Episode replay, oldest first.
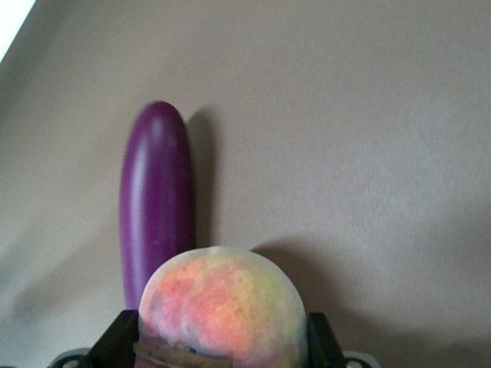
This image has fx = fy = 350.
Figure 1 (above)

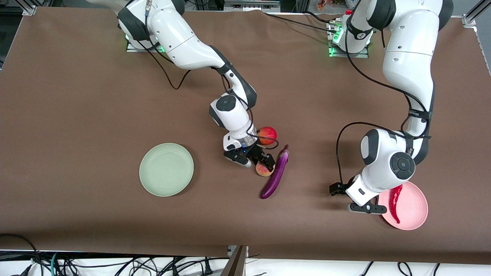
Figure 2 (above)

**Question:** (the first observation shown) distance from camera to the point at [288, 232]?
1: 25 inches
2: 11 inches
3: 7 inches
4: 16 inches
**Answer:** 3

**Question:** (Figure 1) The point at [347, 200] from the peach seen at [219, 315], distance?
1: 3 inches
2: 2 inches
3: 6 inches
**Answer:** 1

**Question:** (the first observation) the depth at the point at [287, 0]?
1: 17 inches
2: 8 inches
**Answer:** 2

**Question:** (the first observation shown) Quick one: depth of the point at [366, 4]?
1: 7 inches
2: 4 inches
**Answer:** 1

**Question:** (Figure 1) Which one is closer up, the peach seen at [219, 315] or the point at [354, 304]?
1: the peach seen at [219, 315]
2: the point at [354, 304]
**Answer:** 1

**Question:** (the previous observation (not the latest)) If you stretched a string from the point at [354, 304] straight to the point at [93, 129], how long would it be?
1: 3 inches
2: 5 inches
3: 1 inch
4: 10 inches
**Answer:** 4

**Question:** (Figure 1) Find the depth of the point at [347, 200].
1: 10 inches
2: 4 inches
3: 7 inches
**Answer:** 3

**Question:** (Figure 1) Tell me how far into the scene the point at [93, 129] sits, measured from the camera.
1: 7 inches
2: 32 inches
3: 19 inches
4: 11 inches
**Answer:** 4

